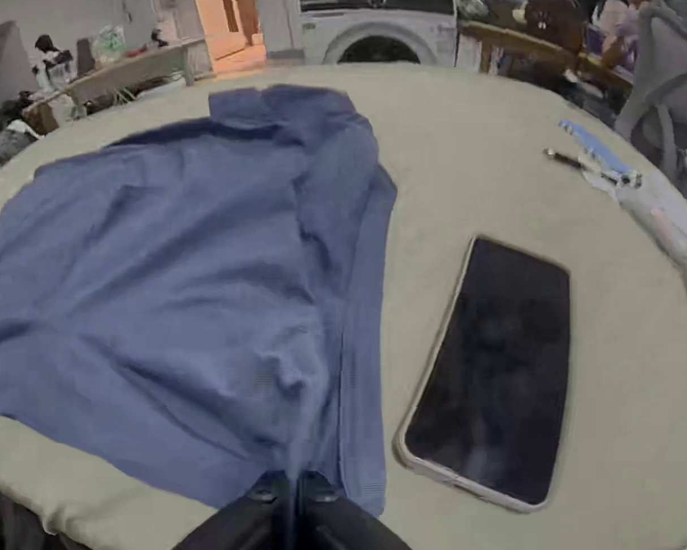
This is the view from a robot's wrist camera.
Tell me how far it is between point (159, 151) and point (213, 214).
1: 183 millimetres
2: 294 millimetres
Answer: 1
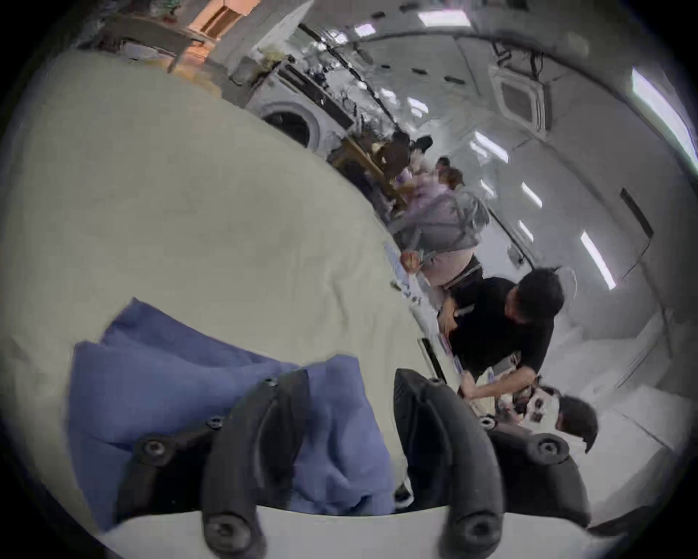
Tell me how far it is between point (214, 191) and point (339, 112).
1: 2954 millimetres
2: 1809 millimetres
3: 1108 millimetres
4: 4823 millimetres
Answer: 3
